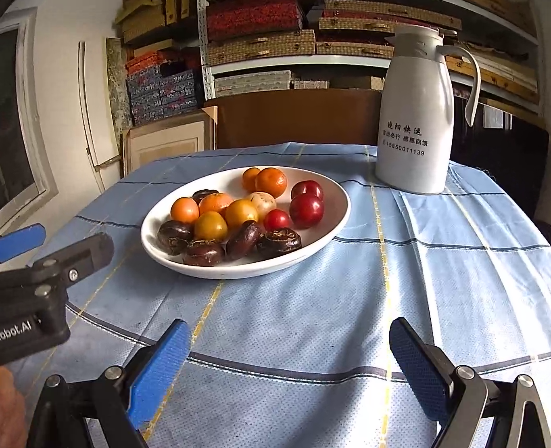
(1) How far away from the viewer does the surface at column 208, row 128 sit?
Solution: 1.171 metres
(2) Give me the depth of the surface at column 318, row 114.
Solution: 1.096 metres
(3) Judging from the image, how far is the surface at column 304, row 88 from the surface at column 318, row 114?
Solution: 0.160 metres
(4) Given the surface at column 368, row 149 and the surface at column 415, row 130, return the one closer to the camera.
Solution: The surface at column 415, row 130
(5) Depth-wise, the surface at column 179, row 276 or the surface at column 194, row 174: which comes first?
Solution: The surface at column 179, row 276
